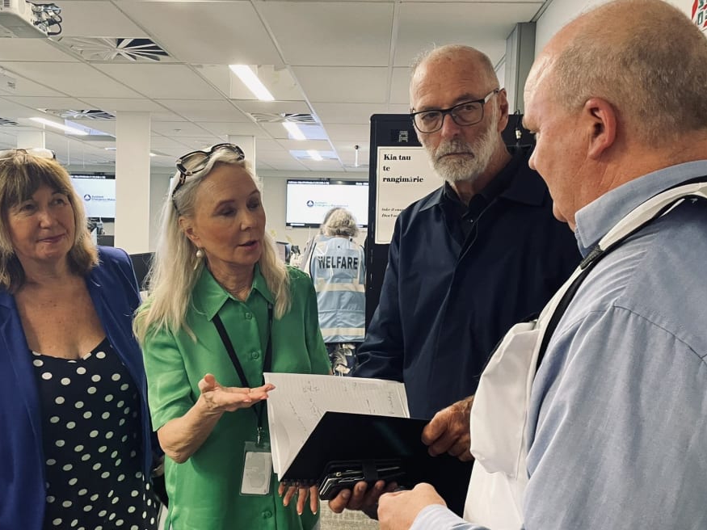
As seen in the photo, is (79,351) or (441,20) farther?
(441,20)

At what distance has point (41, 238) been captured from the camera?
1447mm

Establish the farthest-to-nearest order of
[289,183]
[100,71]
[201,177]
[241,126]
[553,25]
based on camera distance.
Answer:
[289,183] → [241,126] → [100,71] → [553,25] → [201,177]

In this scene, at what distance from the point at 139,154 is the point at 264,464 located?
247 inches

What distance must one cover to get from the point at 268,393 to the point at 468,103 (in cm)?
85

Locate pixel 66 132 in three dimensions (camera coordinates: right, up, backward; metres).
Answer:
(-4.32, 1.99, -8.40)

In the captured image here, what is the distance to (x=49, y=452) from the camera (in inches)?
53.5

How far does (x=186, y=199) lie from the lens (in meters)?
1.37

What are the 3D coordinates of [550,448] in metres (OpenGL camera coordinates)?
(0.19, -0.17, -0.53)

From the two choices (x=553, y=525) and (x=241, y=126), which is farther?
(x=241, y=126)

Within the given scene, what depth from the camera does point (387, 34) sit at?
3638 millimetres

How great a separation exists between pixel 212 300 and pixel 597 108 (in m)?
0.96

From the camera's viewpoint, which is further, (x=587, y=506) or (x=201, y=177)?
(x=201, y=177)

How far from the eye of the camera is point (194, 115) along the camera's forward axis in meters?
6.78

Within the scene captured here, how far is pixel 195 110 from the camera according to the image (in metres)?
6.47

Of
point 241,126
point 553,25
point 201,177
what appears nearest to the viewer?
point 201,177

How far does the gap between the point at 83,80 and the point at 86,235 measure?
424cm

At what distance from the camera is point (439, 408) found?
1.38m

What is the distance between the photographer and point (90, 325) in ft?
4.91

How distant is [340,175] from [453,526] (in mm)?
13366

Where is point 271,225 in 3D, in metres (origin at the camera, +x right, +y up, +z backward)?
(-2.09, 1.00, -14.24)

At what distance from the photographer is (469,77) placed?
137 centimetres

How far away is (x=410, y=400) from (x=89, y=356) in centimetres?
84
